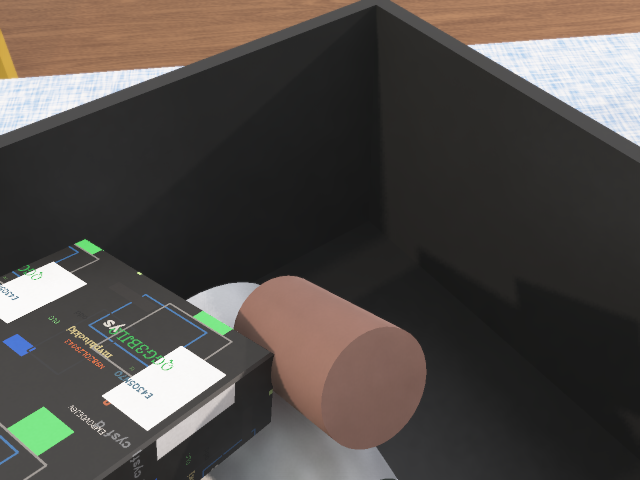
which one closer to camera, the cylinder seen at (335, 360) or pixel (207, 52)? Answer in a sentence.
The cylinder seen at (335, 360) is nearer the lens.
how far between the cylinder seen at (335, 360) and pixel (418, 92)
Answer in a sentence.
I'd say 146mm.
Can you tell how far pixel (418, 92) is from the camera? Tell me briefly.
Depth: 289mm.
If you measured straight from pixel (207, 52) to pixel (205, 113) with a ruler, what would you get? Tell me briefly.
roughly 1505mm
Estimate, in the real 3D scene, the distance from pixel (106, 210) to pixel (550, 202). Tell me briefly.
Best guess: 158mm.
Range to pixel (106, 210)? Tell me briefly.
Close to 266mm.
